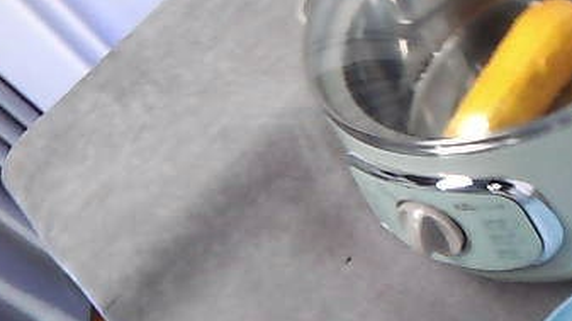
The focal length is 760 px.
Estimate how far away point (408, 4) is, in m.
0.478
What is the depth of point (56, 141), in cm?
77.8
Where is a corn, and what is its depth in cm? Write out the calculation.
Position in the image: (543, 50)
Opposite edges: (490, 56), (554, 99)
Size in the image = sqrt((554 - 490)^2 + (99 - 56)^2) = 77 px
Physical size ≈ 4.4 cm
Distance from the camera = focal length * physical size / size in the image = 760 * 4.4 / 77 = 43.4 cm
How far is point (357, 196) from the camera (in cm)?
55.1
